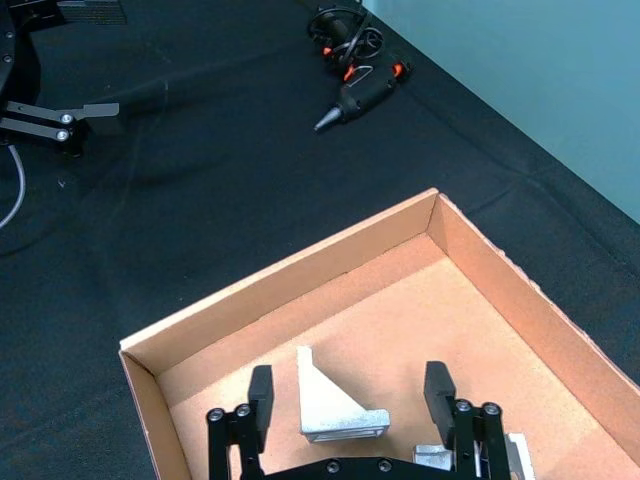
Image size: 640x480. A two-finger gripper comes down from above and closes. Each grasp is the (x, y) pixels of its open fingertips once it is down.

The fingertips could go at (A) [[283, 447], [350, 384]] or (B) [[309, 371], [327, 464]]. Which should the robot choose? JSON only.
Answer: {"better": "A", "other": "finger_hits_object"}

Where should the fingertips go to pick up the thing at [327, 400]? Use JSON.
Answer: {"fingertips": [[269, 353], [405, 467]]}

